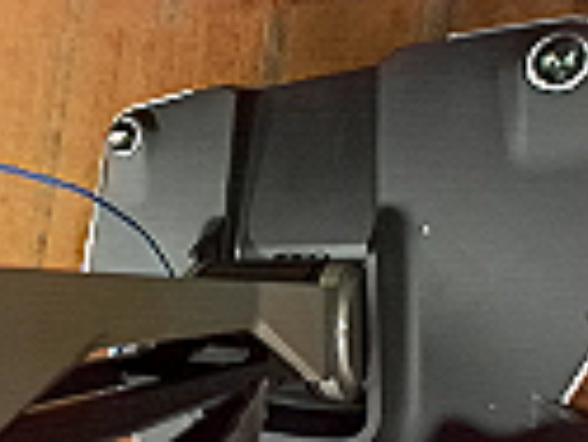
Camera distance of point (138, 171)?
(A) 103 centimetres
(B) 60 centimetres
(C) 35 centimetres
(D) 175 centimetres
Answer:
(B) 60 centimetres
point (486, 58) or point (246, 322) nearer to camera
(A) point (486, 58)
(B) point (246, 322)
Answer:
(B) point (246, 322)
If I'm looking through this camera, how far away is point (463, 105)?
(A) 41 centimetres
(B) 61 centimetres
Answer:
(A) 41 centimetres
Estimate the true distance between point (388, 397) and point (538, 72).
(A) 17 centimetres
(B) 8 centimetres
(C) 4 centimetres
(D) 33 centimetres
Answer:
(D) 33 centimetres
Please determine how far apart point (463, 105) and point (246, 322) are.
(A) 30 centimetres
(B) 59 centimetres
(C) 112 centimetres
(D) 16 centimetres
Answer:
(A) 30 centimetres
